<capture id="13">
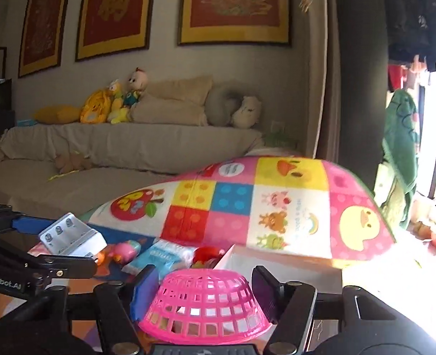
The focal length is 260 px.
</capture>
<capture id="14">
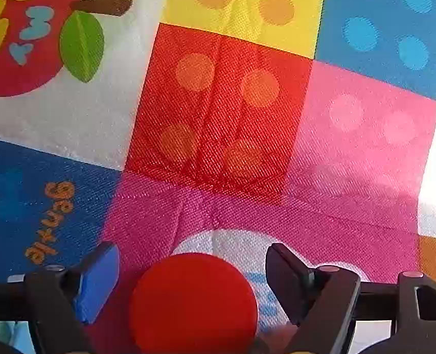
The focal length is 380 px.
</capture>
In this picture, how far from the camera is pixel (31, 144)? 0.22 m
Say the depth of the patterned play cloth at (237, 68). 0.23 m
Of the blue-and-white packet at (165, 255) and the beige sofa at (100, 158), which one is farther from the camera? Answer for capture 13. The beige sofa
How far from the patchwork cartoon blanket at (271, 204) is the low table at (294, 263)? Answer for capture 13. 0.25 m
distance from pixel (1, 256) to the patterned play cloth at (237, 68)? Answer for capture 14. 0.18 m
